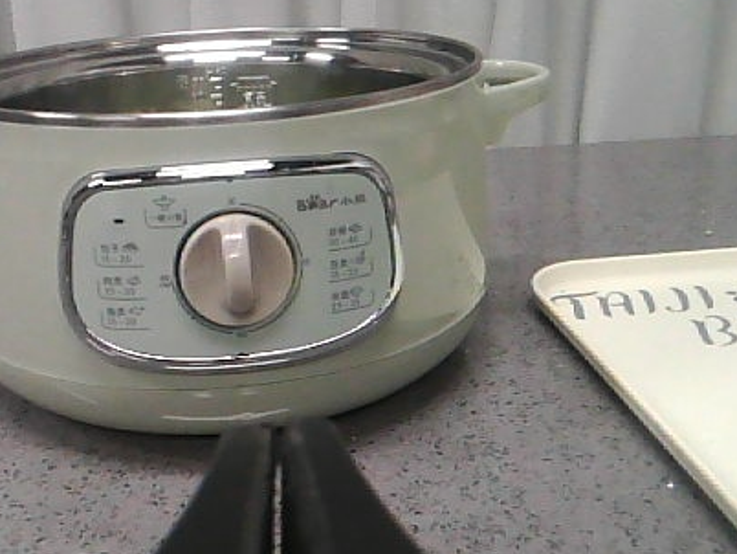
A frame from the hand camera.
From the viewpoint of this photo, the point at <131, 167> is 29.2 centimeters away.
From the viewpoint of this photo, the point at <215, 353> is 30.6 centimeters away.
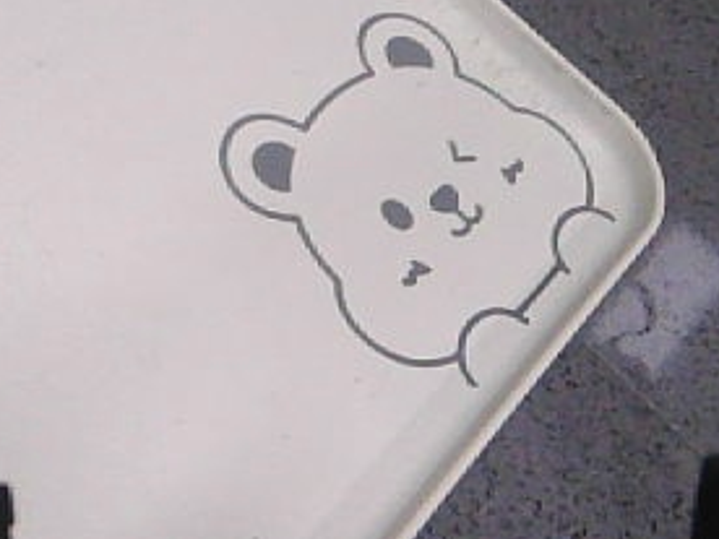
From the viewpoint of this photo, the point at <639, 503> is 35.6 centimeters away.
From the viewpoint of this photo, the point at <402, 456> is 32.9 centimeters away.
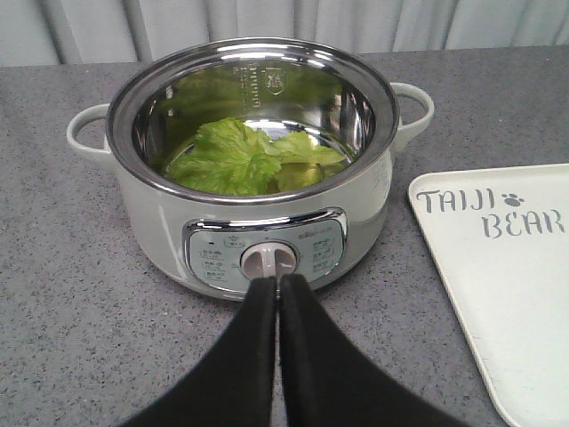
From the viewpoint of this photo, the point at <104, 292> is 39.4 centimeters away.
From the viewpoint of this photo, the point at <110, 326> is 37.0 centimeters away.
